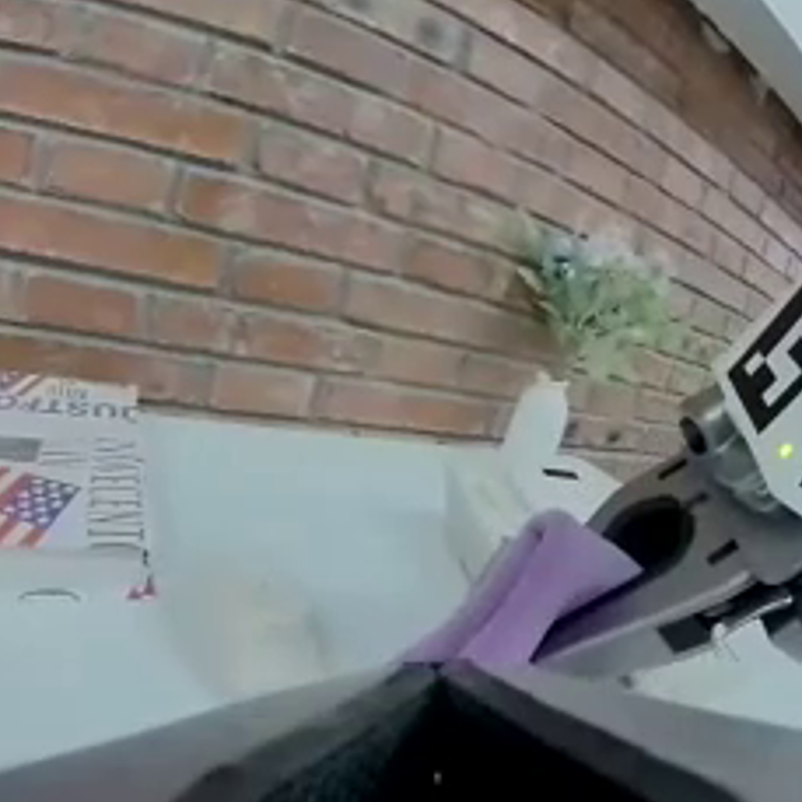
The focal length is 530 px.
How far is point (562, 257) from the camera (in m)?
0.61
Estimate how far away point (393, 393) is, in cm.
62.5
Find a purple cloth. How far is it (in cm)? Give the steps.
Location: (555, 569)
Endpoints: (487, 568), (544, 639)
Span in the image = √((544 − 487)² + (639 − 568)²) = 91 px
Physical span ≈ 3.9 cm
Depth = focal length × physical span ÷ span in the image = 530 × 3.9 ÷ 91 = 22.7 cm
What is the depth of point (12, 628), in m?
0.20
